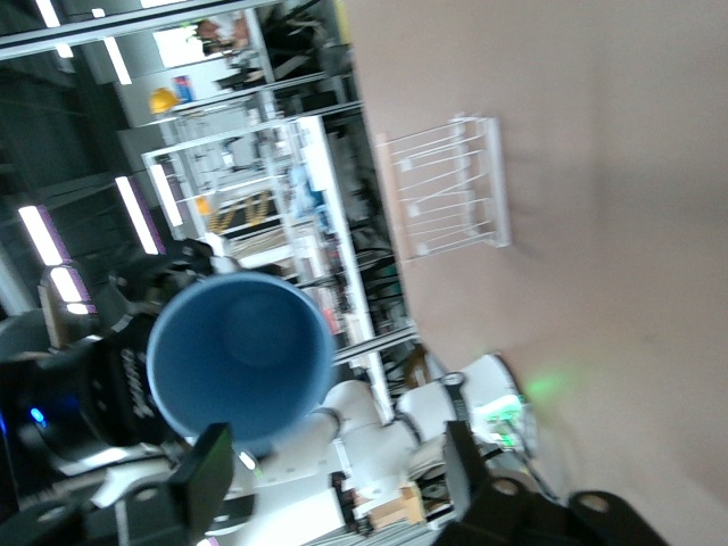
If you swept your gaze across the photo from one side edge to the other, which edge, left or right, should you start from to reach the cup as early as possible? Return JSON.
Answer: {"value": "left"}
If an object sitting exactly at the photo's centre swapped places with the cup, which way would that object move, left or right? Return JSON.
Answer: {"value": "left"}
